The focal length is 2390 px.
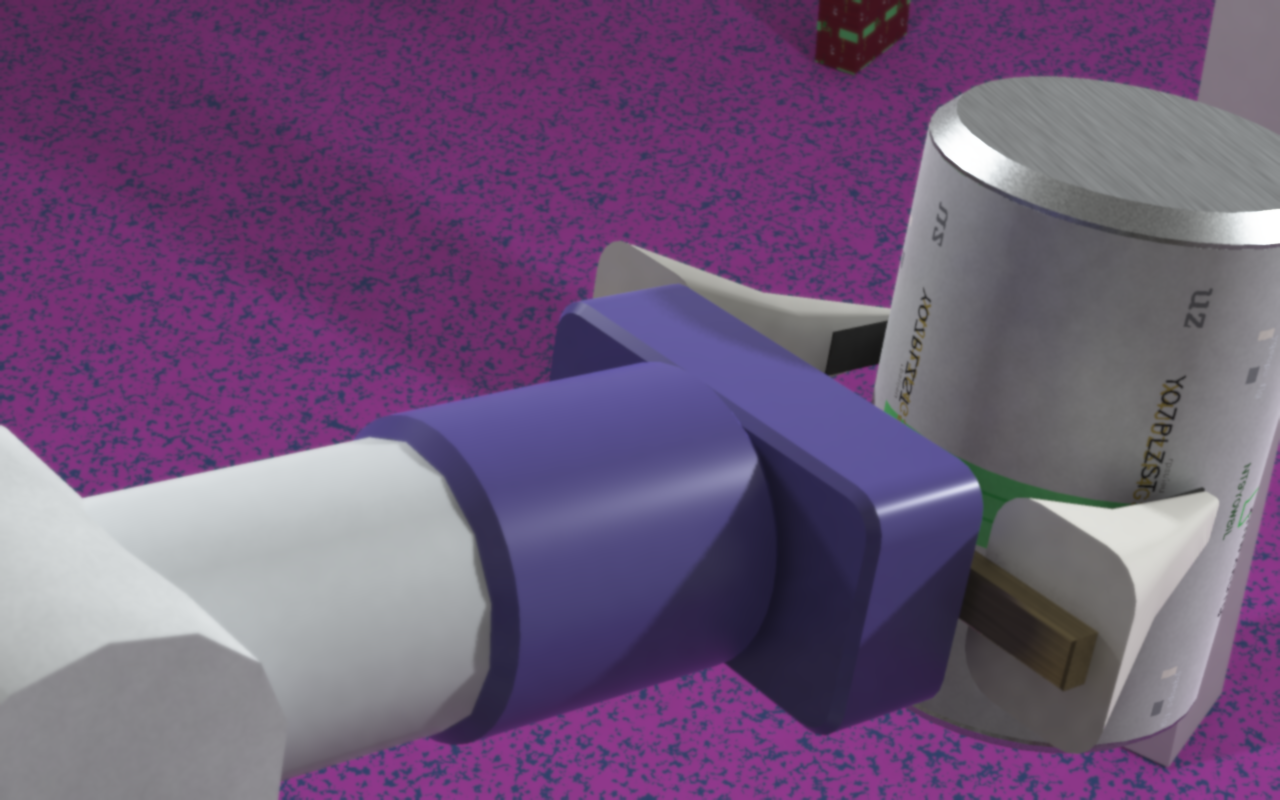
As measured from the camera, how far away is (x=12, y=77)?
2730 mm

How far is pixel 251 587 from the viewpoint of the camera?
32.1 cm

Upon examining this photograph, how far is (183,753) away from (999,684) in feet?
0.473

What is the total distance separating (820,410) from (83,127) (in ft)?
7.777

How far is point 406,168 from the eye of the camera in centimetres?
258.9

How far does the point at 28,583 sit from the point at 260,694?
3.4cm

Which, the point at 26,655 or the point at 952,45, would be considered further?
the point at 952,45

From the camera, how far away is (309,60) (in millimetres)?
2773

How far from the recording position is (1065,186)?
40.1 centimetres

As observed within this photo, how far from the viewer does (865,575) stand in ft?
1.192

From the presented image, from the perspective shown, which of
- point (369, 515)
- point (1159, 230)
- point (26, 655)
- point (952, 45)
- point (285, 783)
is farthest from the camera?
point (952, 45)

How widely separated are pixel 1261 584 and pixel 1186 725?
0.761 ft

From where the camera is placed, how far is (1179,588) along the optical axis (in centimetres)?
43.2

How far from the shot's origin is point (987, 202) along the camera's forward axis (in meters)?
0.408

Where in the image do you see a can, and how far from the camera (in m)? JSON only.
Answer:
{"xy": [1094, 338], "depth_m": 0.405}

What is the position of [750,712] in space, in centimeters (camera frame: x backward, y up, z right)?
(-193.7, -25.4, 9.0)

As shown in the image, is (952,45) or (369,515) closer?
(369,515)

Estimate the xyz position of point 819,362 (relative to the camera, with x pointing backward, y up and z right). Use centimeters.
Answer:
(-45.9, 0.7, 3.5)
